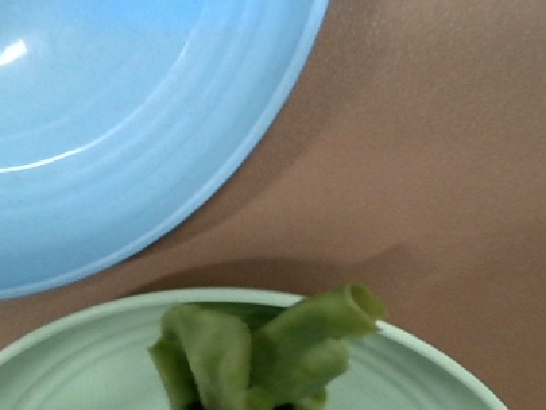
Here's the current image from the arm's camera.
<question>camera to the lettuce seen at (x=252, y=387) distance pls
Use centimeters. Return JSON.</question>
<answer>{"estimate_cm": 12.3}</answer>
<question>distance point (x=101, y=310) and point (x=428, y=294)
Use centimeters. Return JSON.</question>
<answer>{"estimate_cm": 9.2}</answer>
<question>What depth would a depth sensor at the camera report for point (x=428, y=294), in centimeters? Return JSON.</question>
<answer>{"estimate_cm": 15.3}</answer>
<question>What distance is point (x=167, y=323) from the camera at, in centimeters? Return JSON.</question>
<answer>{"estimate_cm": 13.1}</answer>
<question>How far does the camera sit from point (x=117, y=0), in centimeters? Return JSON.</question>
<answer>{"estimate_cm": 13.3}</answer>
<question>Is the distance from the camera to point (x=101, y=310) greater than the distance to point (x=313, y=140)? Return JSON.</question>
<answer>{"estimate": false}</answer>
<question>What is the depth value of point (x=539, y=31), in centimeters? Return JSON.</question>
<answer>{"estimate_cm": 14.0}</answer>
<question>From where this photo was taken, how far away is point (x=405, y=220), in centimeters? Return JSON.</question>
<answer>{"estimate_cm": 15.0}</answer>
